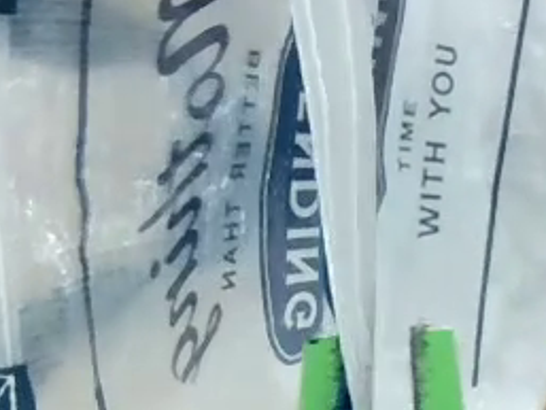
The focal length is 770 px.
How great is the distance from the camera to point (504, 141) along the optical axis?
1.076 feet

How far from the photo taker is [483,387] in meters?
0.35

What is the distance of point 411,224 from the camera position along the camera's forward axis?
0.34m

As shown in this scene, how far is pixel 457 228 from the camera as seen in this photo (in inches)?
13.36

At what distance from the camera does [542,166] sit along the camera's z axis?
32.7 cm

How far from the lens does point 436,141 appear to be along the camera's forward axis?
1.089ft
